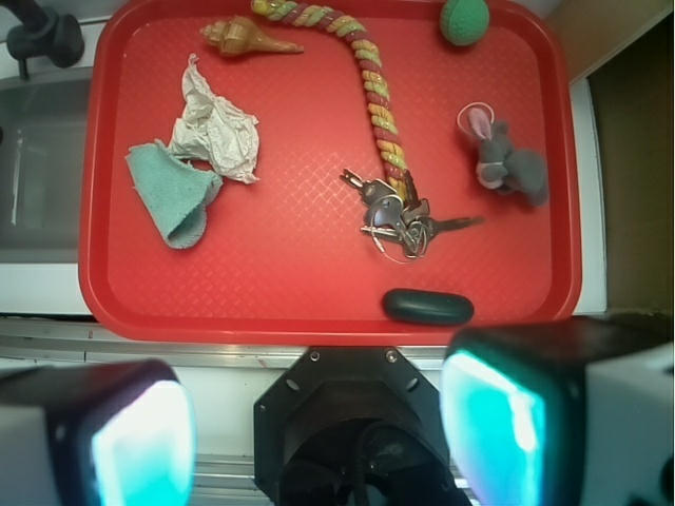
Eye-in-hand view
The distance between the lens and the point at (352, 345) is 11.0 inches.
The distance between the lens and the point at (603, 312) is 11.7 inches.
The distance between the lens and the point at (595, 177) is 11.7 inches.
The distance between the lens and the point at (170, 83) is 11.7 inches.
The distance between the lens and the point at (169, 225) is 10.1 inches.
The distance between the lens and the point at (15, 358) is 11.8 inches.
